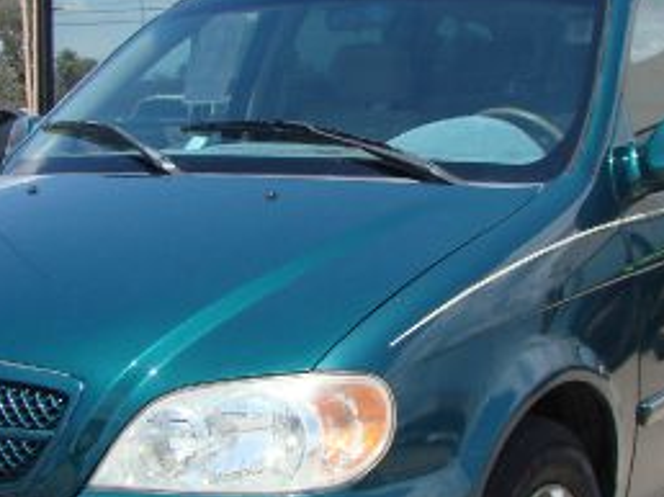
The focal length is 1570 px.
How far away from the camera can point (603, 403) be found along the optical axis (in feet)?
12.5

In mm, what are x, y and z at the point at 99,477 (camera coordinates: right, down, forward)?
(-449, 442, 3007)

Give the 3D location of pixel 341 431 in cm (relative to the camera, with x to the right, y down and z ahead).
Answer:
(2, 35, 301)

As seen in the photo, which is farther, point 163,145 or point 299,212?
point 163,145

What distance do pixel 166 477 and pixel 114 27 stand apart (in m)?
18.0

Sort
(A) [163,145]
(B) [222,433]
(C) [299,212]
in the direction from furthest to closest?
(A) [163,145]
(C) [299,212]
(B) [222,433]

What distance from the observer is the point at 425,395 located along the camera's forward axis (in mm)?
3141

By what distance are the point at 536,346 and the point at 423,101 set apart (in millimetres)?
967

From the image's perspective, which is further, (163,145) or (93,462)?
(163,145)

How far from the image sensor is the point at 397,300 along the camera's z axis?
3224 millimetres

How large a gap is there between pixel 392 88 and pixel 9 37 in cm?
4387

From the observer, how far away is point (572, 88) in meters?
4.13

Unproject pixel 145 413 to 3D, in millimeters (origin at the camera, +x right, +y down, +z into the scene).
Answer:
(-361, 318, 3019)

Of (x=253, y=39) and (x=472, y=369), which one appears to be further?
(x=253, y=39)

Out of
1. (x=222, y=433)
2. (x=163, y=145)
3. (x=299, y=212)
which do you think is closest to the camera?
(x=222, y=433)

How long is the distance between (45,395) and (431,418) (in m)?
0.77

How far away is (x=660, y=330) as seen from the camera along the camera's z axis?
162 inches

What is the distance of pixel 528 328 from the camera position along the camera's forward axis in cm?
349

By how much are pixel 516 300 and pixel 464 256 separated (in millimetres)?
158

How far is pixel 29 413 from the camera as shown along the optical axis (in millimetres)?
3096

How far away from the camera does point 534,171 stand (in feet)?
12.7

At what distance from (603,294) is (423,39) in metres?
0.97

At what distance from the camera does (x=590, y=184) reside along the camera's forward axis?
12.8 feet
